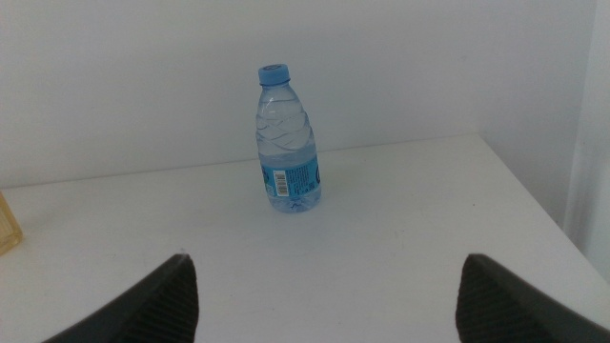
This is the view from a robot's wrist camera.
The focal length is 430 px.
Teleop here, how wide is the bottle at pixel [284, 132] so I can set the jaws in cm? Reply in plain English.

6 centimeters wide.

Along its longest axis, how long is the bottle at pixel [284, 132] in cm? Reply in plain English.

I make the bottle at pixel [284, 132] about 16 centimeters.

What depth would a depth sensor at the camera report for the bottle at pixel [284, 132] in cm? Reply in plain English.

That's 45 centimeters.

